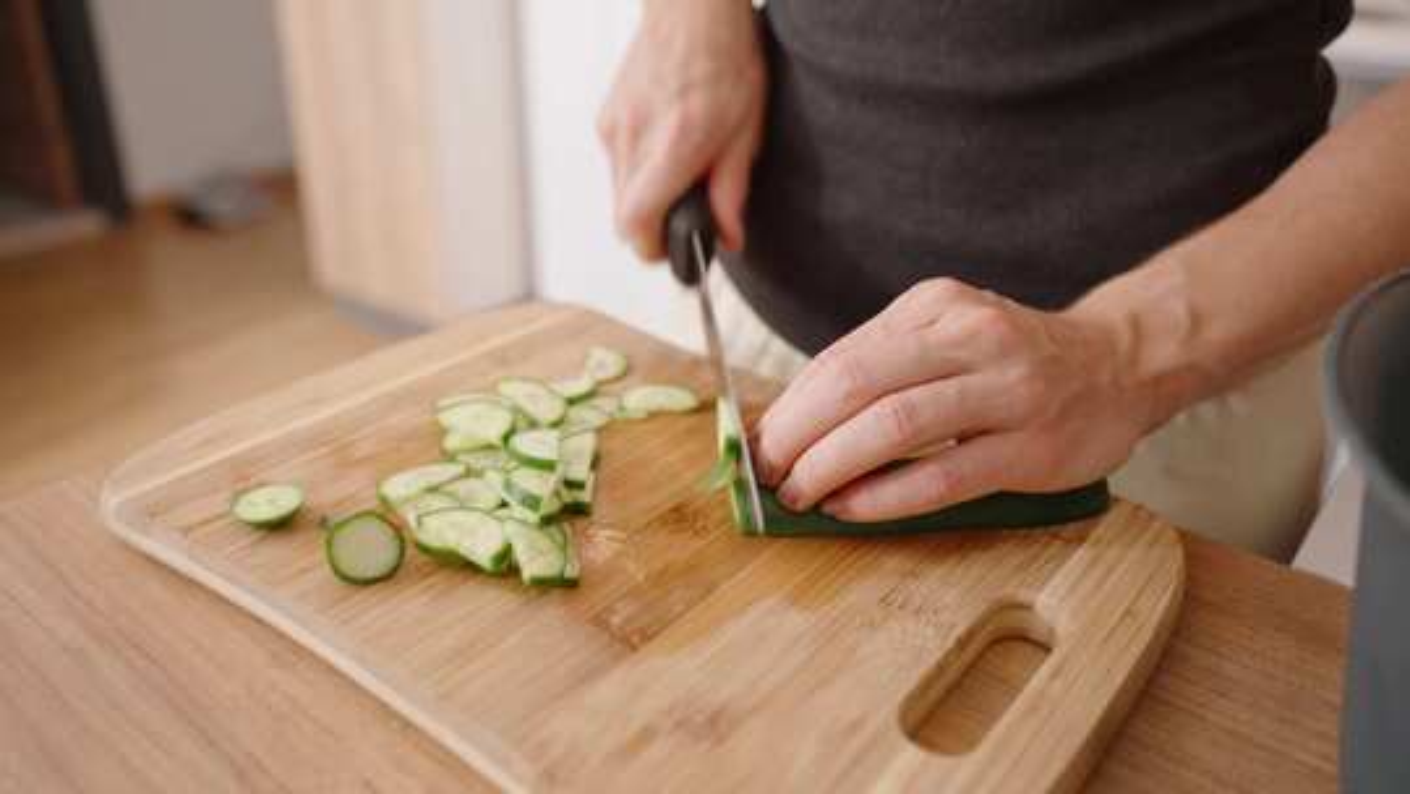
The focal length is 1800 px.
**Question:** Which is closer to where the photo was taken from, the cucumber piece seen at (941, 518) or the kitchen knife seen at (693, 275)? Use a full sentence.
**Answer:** Between the cucumber piece seen at (941, 518) and the kitchen knife seen at (693, 275), the one more in the foreground is the cucumber piece.

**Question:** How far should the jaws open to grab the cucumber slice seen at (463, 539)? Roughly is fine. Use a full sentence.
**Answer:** From the image, the width of the cucumber slice seen at (463, 539) is estimated at 0.02 meters.

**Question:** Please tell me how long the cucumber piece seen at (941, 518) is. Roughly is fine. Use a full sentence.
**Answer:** At full length, the cucumber piece seen at (941, 518) measures close to 0.14 meters.

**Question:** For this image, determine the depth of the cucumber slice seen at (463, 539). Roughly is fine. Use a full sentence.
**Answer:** In camera coordinates, the cucumber slice seen at (463, 539) has a depth of 0.67 meters.

